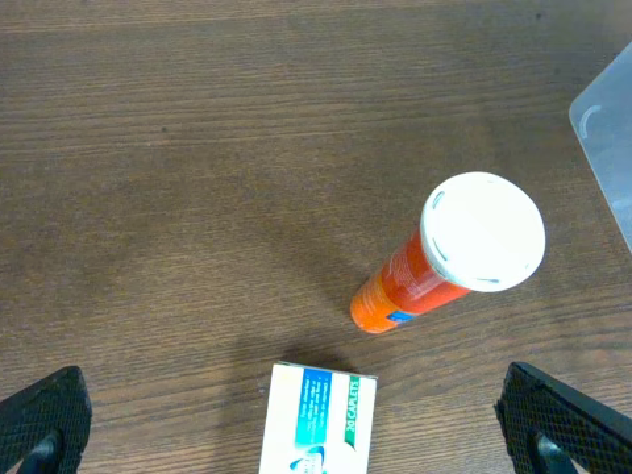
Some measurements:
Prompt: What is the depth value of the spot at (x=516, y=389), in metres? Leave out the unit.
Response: 0.091

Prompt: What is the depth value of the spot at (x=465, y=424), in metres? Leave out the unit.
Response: 0.231

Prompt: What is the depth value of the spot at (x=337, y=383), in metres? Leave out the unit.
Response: 0.206

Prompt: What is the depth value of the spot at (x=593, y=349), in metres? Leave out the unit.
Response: 0.251

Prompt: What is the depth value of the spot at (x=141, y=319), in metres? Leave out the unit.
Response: 0.233

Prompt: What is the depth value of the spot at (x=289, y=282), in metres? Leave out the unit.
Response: 0.248

